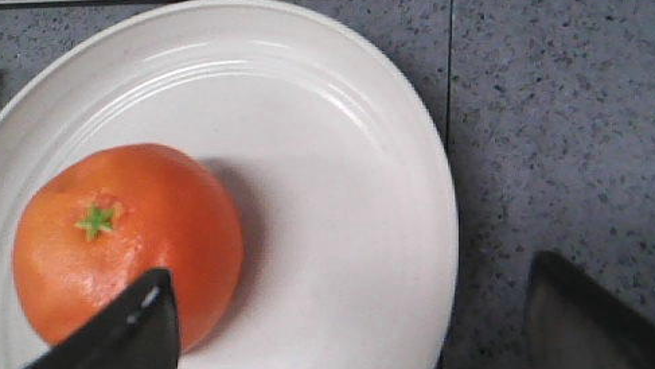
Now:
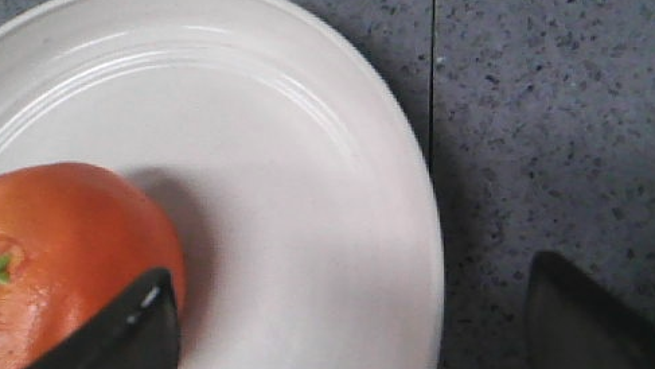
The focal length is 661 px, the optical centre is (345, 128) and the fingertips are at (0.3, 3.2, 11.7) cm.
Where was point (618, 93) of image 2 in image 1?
[604, 100]
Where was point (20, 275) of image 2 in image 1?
[121, 225]
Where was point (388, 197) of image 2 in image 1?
[412, 180]
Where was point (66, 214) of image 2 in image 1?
[157, 180]
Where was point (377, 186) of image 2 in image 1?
[402, 173]
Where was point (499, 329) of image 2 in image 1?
[503, 293]
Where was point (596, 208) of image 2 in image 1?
[585, 194]
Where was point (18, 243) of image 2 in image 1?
[119, 200]
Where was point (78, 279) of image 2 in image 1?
[166, 230]
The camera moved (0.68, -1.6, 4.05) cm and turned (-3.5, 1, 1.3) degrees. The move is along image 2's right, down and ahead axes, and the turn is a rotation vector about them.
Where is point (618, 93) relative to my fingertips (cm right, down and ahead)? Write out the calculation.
Same point in image 1: (604, 100)
Lens distortion: small
Without the rotation = (604, 100) rotated by (3.5, -1, -1.3) degrees = (591, 54)
Disparity in y = 54 - 93 = -39 px
Pixels from centre = 54 - 128 = -74 px
Depth = (focal length * move down - pixels from centre * move ahead) / disparity = (661 * (-1.6) - (-74) * 4.05) / (-39) = (-1057.6 - (-299.7)) / (-39) = -757.9 / (-39) = 19.4 cm
Right of the camera = (x - centre x) * depth / focal length = (618 - 345) * 19.4 / 661 = 8.0 cm
Down from the camera = (y - centre y) * depth / focal length = (93 - 128) * 19.4 / 661 = -1.0 cm
Offset = (right, down, depth) - fingertips = (8.0, -1.0, 19.4) - (0.3, 3.2, 11.7) = (7.7, -4.2, 7.7) cm
If I closed now, would that point be between the fingertips? no
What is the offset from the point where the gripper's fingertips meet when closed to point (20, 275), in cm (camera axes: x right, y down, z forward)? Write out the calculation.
Same point in image 1: (121, 225)
Lens distortion: small
Without the rotation = (121, 225) rotated by (3.5, -1, -1.3) degrees = (112, 190)
Disparity in x = 112 - 20 = 92 px
Pixels from centre = 112 - 345 = -233 px
Depth = (focal length * move right - pixels from centre * move ahead) / disparity = (661 * 0.68 - (-233) * 4.05) / 92 = (449.48 - (-943.65)) / 92 = 1393.13 / 92 = 15.1 cm
Right of the camera = (x - centre x) * depth / focal length = (20 - 345) * 15.1 / 661 = -7.4 cm
Down from the camera = (y - centre y) * depth / focal length = (275 - 128) * 15.1 / 661 = 3.4 cm
Offset = (right, down, depth) - fingertips = (-7.4, 3.4, 15.1) - (0.3, 3.2, 11.7) = (-7.7, 0.2, 3.4) cm
If I closed now, would that point be between the fingertips? no
